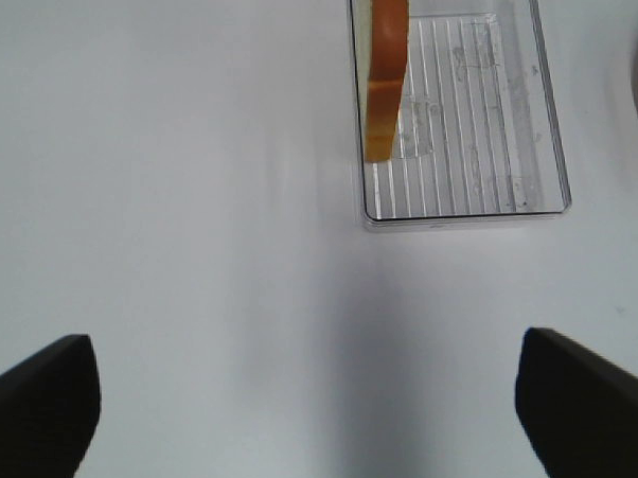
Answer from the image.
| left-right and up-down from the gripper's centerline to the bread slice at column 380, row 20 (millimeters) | 42 to the right, 78 up |
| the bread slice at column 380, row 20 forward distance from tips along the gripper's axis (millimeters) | 197 |
